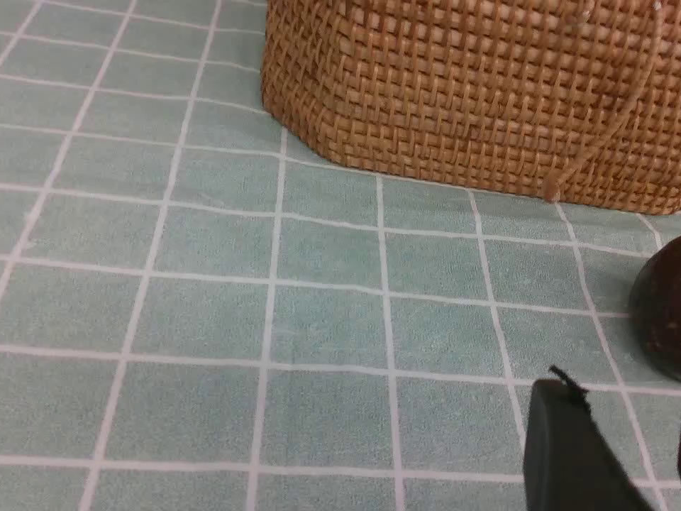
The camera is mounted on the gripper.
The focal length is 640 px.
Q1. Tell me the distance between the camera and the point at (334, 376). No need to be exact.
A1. 24 cm.

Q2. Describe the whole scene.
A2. A brown woven basket sits at the top of the view on a grey-green cloth with pale grid lines. A dark, rounded object is partly visible at the right edge. Part of a black gripper shows at the bottom right.

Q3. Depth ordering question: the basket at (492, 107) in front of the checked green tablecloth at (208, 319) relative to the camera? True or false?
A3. False.

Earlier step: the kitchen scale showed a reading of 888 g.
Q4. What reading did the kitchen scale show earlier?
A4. The kitchen scale showed 888 g.

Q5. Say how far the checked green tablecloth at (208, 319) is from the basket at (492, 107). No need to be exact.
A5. 16 cm.

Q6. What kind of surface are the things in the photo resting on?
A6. A cloth with a grid pattern

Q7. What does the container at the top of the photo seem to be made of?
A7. Woven wicker or rattan

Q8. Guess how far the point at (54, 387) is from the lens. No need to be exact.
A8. 22 cm.

